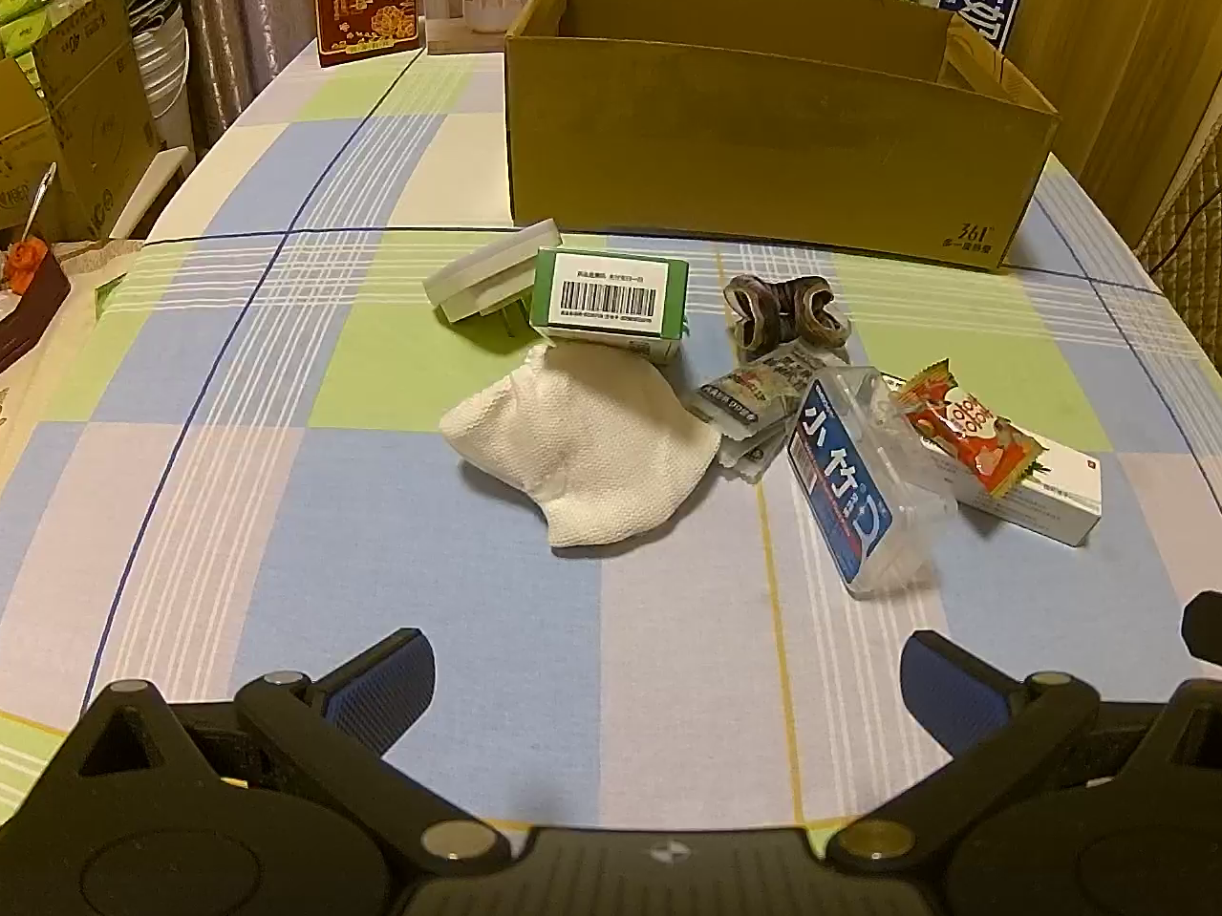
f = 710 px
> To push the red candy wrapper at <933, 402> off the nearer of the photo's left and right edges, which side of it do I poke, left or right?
Left
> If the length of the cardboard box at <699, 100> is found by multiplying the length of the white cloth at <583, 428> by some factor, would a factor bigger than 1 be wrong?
No
